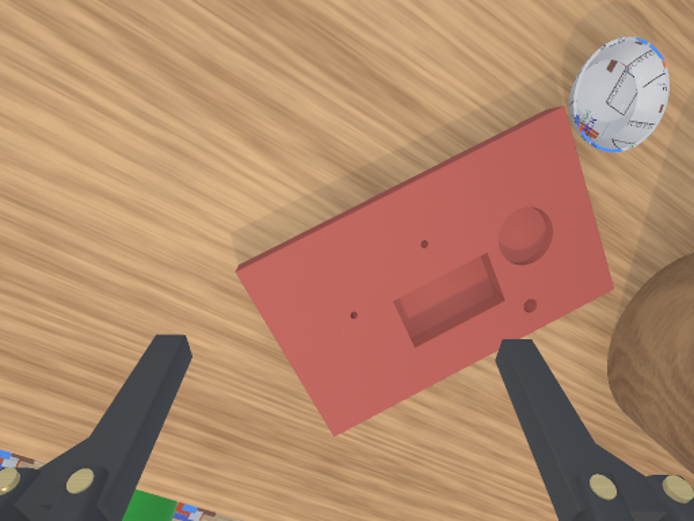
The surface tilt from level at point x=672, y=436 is 85 deg.
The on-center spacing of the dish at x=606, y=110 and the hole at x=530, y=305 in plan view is 137 mm.
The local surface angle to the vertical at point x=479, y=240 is 90 deg.
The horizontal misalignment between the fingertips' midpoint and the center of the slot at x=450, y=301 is 91 mm.
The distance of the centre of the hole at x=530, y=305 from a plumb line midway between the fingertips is 146 mm.
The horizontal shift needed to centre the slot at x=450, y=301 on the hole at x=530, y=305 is 56 mm.
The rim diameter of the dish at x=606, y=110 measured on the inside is 60 mm.
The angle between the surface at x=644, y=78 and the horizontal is 56 deg.
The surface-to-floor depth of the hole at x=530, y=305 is 10 mm.
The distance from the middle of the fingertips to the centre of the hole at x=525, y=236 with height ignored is 133 mm.
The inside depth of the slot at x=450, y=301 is 13 mm.
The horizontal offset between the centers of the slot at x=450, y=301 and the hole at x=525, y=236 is 62 mm.
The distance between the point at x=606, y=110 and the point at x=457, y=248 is 131 mm.
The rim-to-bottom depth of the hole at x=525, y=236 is 7 mm.
